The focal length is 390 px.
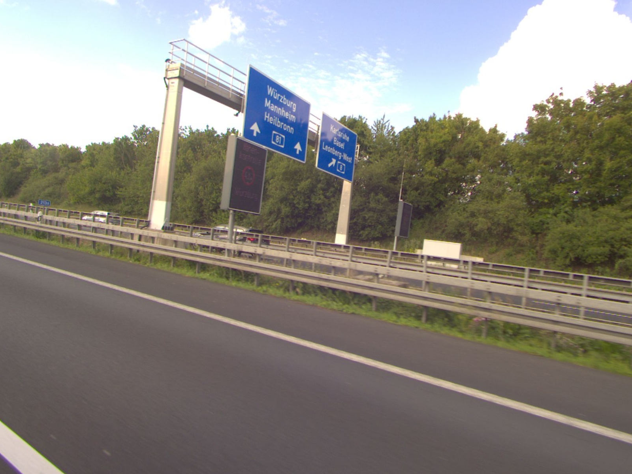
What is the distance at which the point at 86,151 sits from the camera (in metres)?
77.9

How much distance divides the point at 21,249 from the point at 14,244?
204cm

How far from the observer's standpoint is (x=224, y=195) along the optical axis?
13.7 metres

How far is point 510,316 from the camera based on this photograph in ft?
26.0

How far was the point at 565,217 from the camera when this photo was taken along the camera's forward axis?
27089 millimetres

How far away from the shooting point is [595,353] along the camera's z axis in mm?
7230

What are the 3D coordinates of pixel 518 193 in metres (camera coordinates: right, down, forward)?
(14.51, -2.97, 27.64)

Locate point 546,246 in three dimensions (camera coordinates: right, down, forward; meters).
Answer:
(16.09, 0.64, 26.93)

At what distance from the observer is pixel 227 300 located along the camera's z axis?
29.3 ft

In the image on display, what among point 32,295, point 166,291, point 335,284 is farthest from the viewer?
point 335,284

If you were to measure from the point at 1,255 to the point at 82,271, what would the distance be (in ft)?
10.6

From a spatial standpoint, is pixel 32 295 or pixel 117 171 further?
pixel 117 171

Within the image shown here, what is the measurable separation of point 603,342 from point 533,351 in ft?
7.15

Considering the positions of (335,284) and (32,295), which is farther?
(335,284)

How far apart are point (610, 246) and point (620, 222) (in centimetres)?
199

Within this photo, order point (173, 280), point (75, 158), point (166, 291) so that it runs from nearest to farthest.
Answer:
1. point (166, 291)
2. point (173, 280)
3. point (75, 158)

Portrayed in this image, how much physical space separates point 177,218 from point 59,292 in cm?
4137

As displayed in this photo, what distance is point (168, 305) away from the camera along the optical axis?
7521 mm

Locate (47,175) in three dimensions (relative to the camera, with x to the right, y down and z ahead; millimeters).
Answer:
(-45745, -9968, 67863)

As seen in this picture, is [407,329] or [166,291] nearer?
[407,329]

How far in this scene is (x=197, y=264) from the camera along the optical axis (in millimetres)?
13813

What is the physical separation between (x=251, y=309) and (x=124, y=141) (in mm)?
59754

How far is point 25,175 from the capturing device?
75129 millimetres
